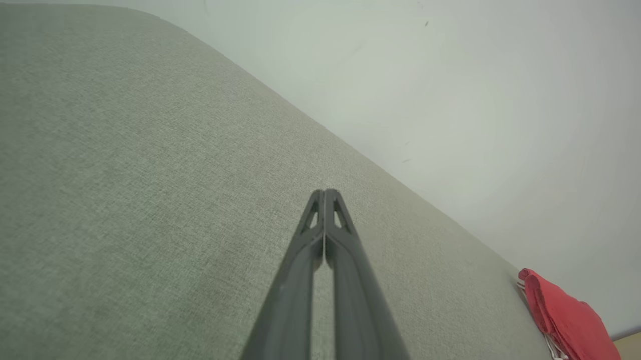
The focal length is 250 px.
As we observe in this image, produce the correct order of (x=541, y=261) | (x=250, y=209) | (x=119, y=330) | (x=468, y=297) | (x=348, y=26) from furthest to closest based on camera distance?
(x=541, y=261), (x=348, y=26), (x=468, y=297), (x=250, y=209), (x=119, y=330)

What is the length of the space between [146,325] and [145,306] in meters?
0.01

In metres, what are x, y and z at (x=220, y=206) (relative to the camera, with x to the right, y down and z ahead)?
(-0.081, 0.012, 0.195)

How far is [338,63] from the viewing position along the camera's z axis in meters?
0.54

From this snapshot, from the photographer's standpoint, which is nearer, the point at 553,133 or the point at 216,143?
the point at 216,143

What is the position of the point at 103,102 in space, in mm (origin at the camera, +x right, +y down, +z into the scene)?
(-182, -75, 195)

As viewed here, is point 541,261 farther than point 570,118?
Yes

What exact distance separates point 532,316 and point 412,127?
45.3 cm

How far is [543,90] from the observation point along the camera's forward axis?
0.51 meters

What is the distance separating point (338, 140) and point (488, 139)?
41.0 centimetres

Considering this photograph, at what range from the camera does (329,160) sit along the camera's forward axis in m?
0.35

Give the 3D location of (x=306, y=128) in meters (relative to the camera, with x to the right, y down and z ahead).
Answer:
(-0.023, -0.098, 0.382)

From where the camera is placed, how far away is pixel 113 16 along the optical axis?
0.29m

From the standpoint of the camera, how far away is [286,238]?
212 millimetres

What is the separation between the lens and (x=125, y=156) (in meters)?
0.18

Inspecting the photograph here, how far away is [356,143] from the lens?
0.63m

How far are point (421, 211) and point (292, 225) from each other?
1.002 ft

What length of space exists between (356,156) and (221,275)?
32.0 centimetres

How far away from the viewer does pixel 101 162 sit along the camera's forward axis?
6.45 inches

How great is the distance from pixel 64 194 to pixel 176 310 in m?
0.10

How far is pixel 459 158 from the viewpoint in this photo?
2.044 feet

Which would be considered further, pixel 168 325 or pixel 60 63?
pixel 60 63

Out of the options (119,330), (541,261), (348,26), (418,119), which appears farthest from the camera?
(541,261)
